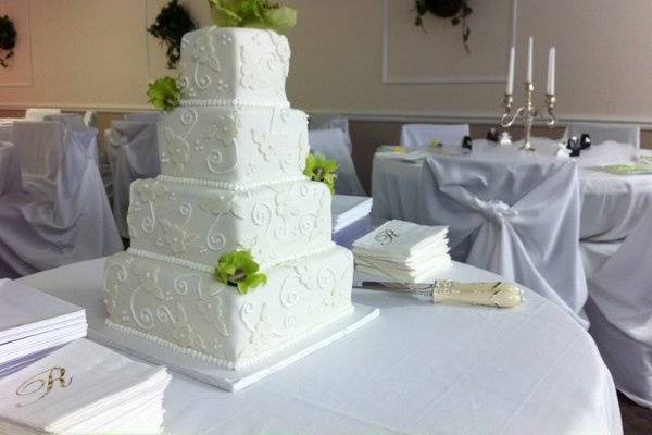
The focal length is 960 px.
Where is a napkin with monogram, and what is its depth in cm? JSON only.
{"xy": [403, 251], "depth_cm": 141.3}
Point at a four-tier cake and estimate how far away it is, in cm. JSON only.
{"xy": [228, 213], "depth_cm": 121.0}
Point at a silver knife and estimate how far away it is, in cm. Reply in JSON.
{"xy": [456, 293], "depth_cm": 135.4}
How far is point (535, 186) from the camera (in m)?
1.956
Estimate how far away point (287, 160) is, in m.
1.287
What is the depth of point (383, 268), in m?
1.430
